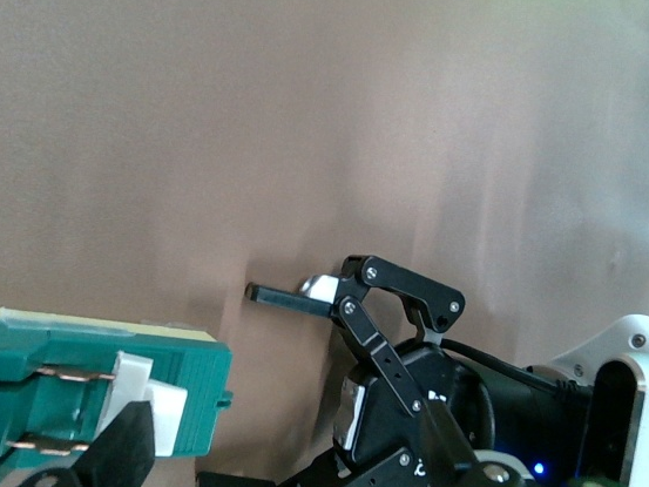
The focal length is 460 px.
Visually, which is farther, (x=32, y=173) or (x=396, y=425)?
(x=396, y=425)

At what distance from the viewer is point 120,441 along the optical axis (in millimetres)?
124

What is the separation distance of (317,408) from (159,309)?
0.355 feet

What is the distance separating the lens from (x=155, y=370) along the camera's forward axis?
16.3cm

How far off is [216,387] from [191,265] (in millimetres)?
54

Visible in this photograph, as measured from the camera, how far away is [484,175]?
0.316m

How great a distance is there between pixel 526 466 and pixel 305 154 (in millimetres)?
173

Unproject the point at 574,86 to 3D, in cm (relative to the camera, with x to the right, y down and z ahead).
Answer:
(20.7, -13.0, 37.5)

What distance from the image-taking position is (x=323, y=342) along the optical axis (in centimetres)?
24.7

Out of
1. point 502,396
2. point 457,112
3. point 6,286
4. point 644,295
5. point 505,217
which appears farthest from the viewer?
point 644,295

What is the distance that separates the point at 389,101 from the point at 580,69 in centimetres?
22.3

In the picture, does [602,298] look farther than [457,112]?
Yes

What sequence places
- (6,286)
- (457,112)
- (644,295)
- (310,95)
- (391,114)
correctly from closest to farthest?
(6,286)
(310,95)
(391,114)
(457,112)
(644,295)

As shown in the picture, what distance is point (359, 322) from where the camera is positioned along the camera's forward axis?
20.4 centimetres

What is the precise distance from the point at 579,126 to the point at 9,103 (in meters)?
0.402

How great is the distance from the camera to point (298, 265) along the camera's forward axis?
0.233 metres

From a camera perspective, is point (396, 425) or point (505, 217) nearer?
point (396, 425)

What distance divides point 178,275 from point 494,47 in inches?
10.16

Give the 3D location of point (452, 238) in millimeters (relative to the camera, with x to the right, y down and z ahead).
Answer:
(85, -3, 303)

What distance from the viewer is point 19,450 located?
5.28 inches

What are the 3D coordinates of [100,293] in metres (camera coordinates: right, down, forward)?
(-0.089, 0.020, 0.178)

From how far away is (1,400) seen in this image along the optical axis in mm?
122

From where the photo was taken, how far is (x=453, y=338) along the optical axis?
1.030 feet
